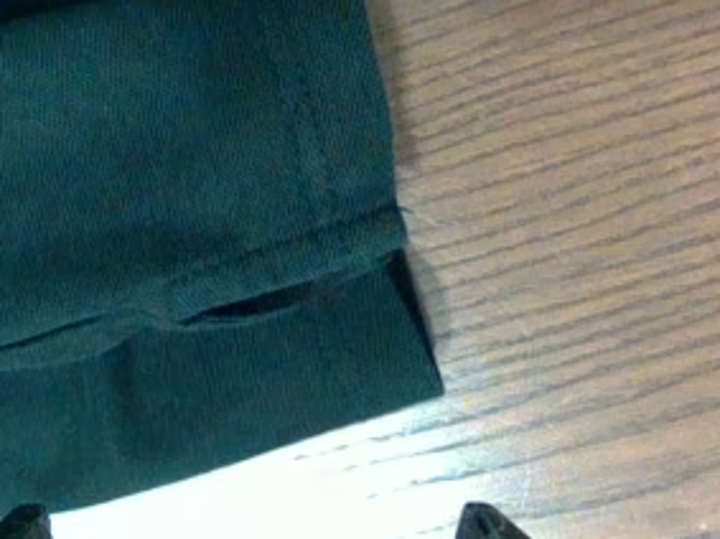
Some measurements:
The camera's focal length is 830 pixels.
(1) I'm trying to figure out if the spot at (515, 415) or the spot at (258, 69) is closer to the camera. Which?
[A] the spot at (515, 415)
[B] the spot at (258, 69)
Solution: [B] the spot at (258, 69)
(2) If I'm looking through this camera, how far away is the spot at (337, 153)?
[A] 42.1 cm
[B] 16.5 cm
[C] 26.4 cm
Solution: [B] 16.5 cm
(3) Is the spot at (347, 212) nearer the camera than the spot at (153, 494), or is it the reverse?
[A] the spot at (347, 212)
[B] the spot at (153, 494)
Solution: [A] the spot at (347, 212)
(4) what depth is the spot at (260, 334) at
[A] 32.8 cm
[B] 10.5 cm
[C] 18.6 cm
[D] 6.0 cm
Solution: [C] 18.6 cm
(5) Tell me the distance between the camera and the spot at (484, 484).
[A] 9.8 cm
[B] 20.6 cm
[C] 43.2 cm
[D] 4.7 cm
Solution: [B] 20.6 cm
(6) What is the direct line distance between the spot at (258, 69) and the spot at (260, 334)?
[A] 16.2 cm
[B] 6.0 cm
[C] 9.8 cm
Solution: [B] 6.0 cm
